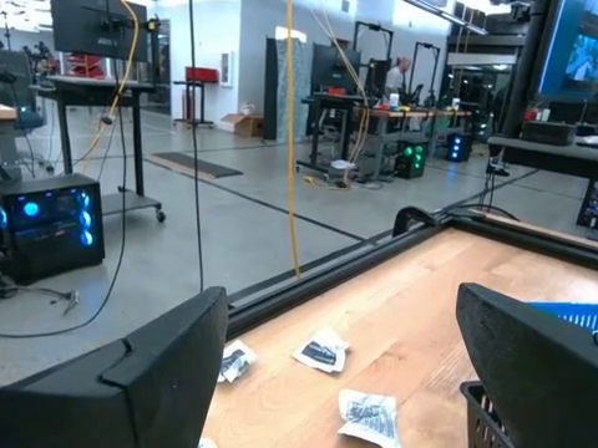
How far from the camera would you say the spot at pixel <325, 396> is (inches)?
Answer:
13
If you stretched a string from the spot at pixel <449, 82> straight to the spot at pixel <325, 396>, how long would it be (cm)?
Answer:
481
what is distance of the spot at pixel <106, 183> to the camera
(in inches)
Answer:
108
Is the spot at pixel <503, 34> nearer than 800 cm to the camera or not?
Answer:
yep
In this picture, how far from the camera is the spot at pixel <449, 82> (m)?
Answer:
4.50
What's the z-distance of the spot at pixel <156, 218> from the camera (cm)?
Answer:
254
